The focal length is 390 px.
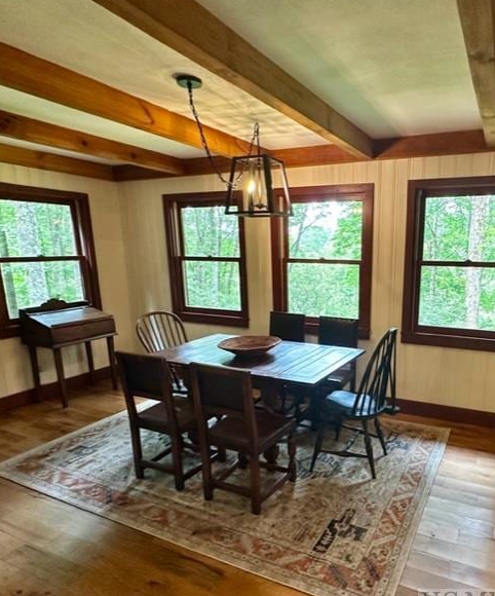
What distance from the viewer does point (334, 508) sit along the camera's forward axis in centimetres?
238

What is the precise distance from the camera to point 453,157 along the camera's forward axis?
10.5ft

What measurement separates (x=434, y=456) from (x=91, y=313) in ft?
11.6

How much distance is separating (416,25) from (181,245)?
354cm

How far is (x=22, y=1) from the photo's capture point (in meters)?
1.37

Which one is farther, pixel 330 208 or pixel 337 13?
pixel 330 208

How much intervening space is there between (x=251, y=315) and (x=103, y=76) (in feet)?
9.17

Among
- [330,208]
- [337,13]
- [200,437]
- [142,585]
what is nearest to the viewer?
[337,13]

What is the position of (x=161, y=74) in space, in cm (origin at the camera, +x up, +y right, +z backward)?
(115, -44, -198)

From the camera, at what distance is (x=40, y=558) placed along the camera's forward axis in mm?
2099

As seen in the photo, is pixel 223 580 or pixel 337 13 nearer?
pixel 337 13

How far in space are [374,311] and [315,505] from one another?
1.91 m

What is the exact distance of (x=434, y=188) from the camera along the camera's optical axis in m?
3.33

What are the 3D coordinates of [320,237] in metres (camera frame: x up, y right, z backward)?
(0.61, 0.74, -3.90)

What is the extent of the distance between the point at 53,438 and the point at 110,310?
188 cm

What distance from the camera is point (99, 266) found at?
4763 millimetres

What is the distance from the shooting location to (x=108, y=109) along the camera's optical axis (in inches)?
87.2

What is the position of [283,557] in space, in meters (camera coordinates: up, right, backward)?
(-1.33, 0.19, -2.03)

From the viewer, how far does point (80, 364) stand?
182 inches

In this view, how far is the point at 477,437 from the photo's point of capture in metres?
3.20

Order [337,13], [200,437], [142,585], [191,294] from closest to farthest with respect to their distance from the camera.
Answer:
[337,13]
[142,585]
[200,437]
[191,294]

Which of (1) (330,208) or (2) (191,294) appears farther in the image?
(2) (191,294)

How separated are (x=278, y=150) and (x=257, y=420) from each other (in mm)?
2632
